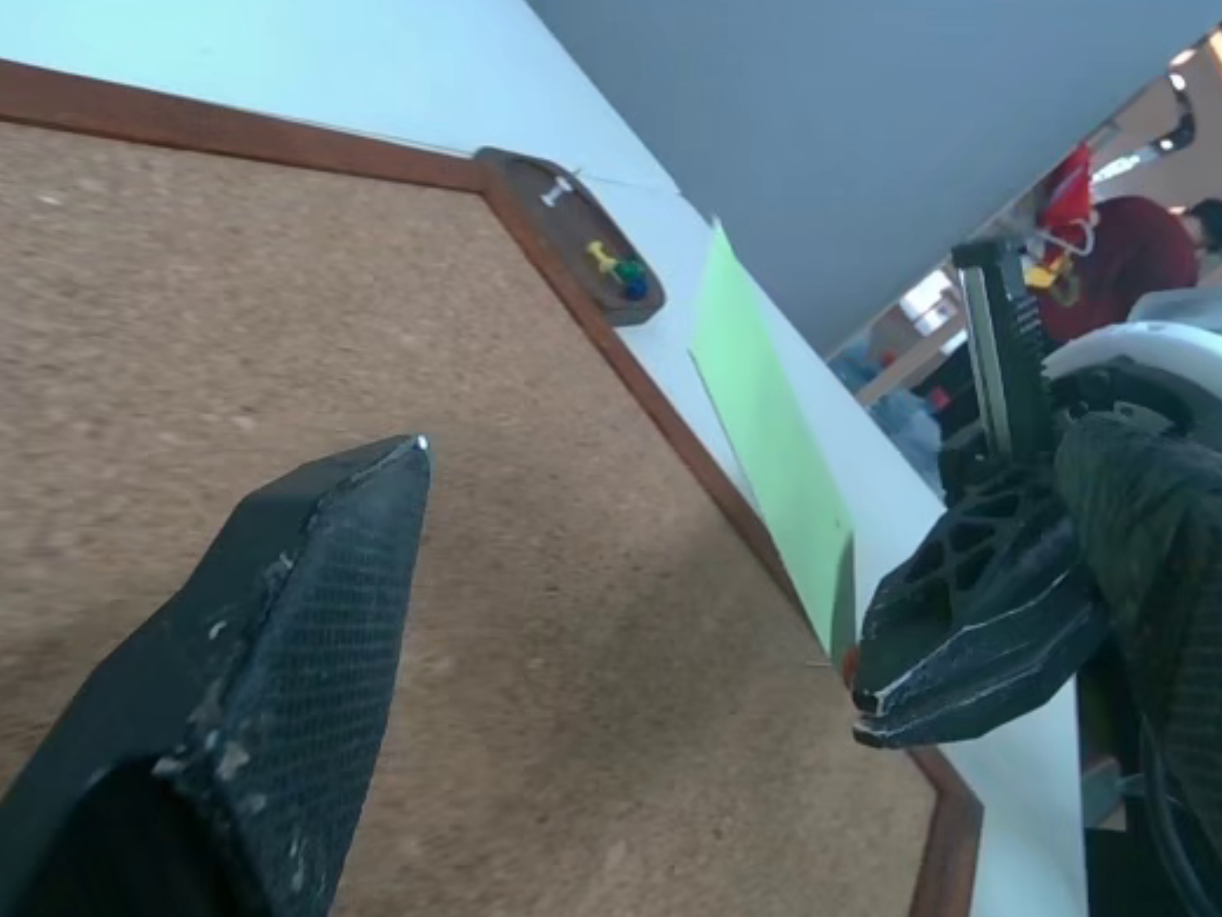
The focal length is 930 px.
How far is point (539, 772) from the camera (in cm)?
17.7
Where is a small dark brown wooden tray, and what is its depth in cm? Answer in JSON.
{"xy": [567, 217], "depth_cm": 41.6}
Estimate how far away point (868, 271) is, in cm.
84.6
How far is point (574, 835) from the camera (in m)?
0.173
